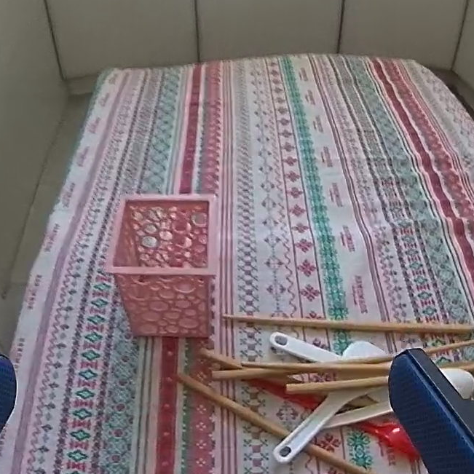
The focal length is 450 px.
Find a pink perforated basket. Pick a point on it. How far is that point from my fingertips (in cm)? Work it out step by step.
Where the fingertips would meet: at (203, 341), depth ≈ 13.1 cm
Pink perforated basket: at (163, 253), depth ≈ 38.3 cm
Forward = object depth - fingertip depth = 38.3 - 13.1 = 25.2 cm
Right of the fingertips ≈ -3.4 cm
Down from the fingertips ≈ -1.0 cm
Straight-line distance = sqrt(forward^2 + right^2 + down^2) = sqrt(25.2^2 + (-3.4)^2 + (-1.0)^2) = 25.4 cm
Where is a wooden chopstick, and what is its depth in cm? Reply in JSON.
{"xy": [244, 319], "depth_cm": 39.4}
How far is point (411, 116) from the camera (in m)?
0.619
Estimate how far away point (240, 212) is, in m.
0.496
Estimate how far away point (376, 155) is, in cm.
55.8
